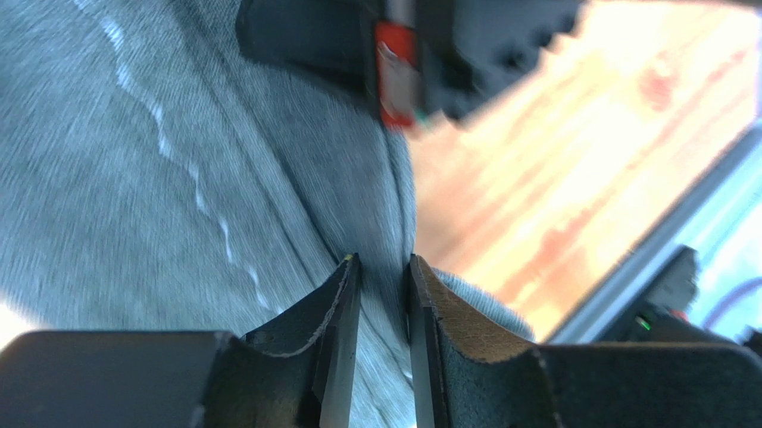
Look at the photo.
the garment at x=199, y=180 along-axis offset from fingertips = 23 millimeters
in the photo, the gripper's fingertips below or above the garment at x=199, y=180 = Below
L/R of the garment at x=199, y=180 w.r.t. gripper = Left
